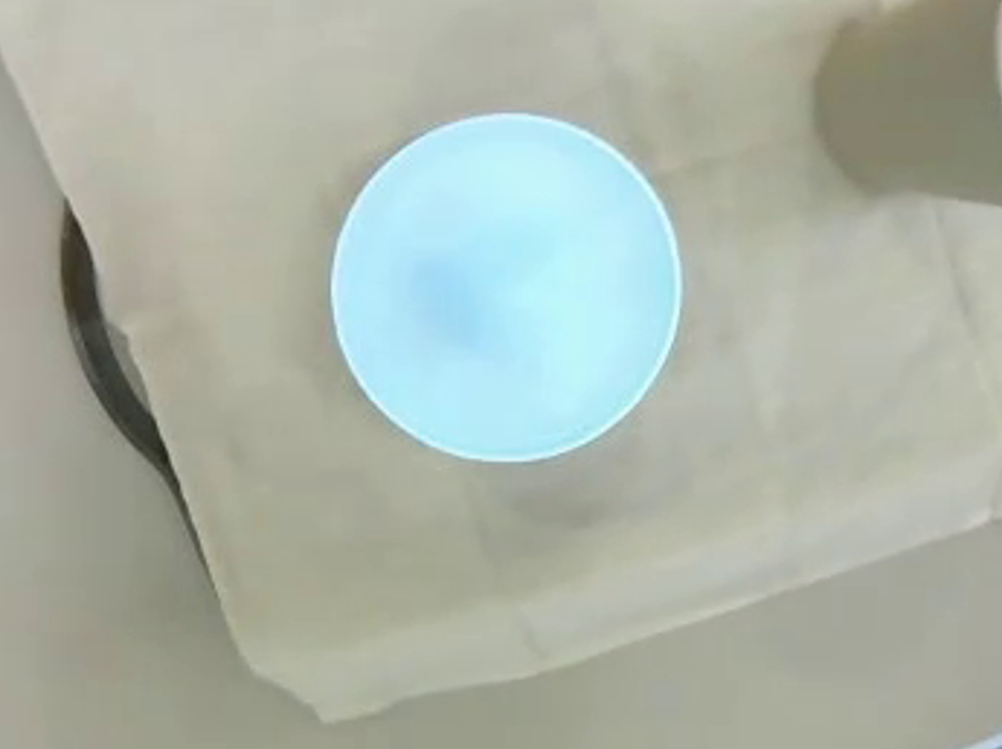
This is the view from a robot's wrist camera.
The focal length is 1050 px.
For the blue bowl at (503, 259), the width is 12 cm.
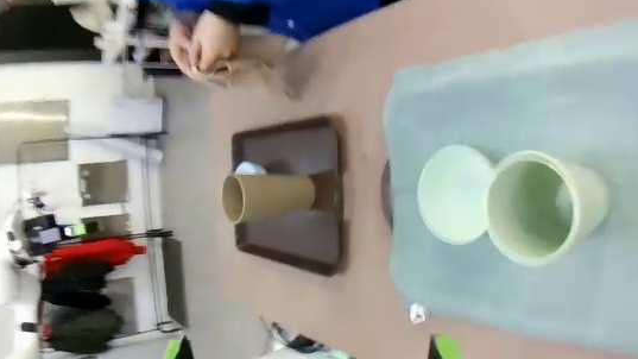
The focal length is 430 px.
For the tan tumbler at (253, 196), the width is 7 cm.
